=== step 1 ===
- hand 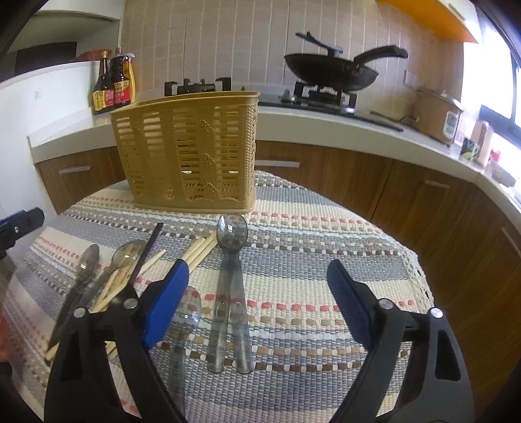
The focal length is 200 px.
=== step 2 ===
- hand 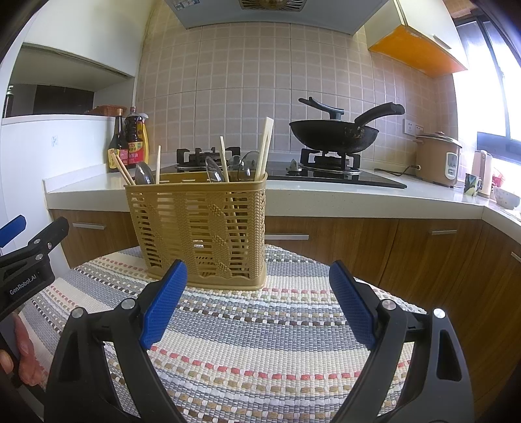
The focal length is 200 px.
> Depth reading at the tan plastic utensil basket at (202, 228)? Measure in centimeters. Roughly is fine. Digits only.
23
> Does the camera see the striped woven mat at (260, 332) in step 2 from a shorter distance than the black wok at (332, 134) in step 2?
yes
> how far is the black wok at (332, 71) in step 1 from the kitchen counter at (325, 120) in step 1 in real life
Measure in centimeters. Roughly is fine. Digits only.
26
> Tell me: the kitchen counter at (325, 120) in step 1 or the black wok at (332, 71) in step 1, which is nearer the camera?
kitchen counter
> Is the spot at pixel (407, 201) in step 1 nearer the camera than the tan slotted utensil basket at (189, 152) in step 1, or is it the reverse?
tan slotted utensil basket at (189, 152) in step 1
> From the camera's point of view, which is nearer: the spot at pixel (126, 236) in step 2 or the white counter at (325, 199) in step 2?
white counter at (325, 199) in step 2
